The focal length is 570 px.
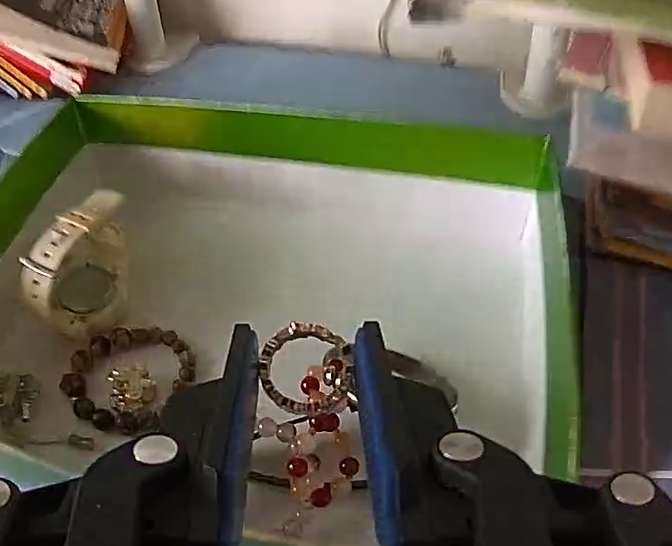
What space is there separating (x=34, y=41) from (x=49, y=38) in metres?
0.01

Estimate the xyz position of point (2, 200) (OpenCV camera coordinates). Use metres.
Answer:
(-0.176, -0.034, 0.260)

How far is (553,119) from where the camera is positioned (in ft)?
1.32

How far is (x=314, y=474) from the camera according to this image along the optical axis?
0.21 metres

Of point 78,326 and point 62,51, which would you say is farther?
point 62,51

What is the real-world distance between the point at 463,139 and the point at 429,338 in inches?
3.97

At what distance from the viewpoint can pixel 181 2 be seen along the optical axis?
0.50 metres

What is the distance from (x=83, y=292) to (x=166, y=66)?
279mm

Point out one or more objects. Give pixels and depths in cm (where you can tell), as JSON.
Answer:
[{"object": "brown bead bracelet", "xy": [81, 385]}, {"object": "white watch", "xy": [75, 263]}, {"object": "studded ring", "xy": [296, 336]}, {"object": "green box", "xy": [319, 134], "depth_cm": 28.6}]

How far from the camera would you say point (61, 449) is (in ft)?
0.78

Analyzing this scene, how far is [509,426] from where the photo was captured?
0.24 m

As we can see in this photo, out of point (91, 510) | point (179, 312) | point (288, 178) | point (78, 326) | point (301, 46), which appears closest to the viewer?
point (91, 510)

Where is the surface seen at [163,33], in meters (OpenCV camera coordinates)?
(-0.159, -0.217, 0.468)

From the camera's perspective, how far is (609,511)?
0.221 ft

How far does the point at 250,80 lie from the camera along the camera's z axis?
458mm

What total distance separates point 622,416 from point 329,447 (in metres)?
0.14

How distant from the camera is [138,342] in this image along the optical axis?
0.908 feet

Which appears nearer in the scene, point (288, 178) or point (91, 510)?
point (91, 510)
